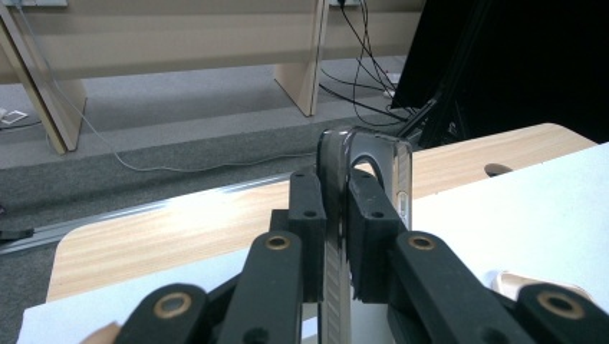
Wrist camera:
<question>Please determine how far apart point (460, 274) and point (198, 122) are. (Unit: feet)</question>
<answer>5.8 ft</answer>
<question>For this image, determine the depth of point (6, 174). (Unit: feet)</question>
<answer>4.3 ft</answer>
<question>point (219, 125) or point (578, 188) nearer to camera</question>
<answer>Point (578, 188)</answer>
